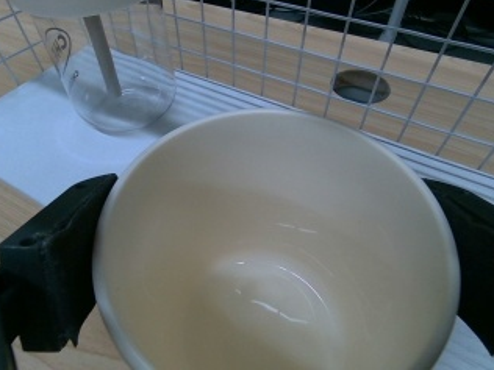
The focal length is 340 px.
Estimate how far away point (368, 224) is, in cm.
9.6
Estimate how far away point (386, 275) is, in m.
0.09
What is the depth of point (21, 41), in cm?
35.4
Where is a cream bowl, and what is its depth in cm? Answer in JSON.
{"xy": [275, 264], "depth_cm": 12.1}
